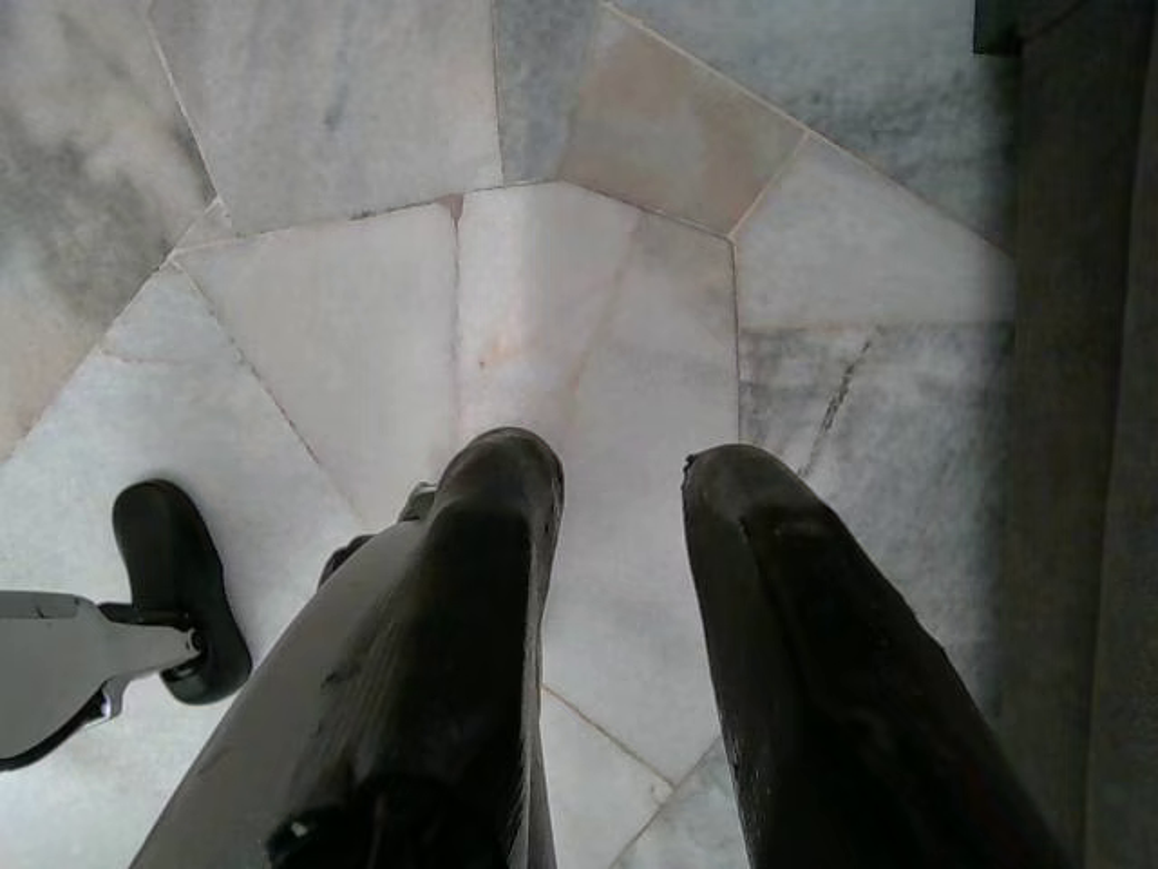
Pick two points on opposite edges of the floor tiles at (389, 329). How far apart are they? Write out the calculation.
Physical span ≈ 18.6 cm
Opposite edges: (278, 404), (457, 285)
Span in pixels = sqrt((457 - 278)^2 + (404 - 285)^2) = 215 px
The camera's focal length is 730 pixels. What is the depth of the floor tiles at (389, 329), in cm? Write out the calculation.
Distance = focal length * physical span / span in pixels = 730 * 18.6 / 215 = 63.2 cm
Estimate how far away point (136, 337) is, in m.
0.62
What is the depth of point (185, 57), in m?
0.61
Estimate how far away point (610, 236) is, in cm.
63.7
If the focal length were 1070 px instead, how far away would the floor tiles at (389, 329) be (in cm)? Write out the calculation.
Distance = focal length * physical span / span in pixels = 1070 * 18.6 / 215 = 92.6 cm
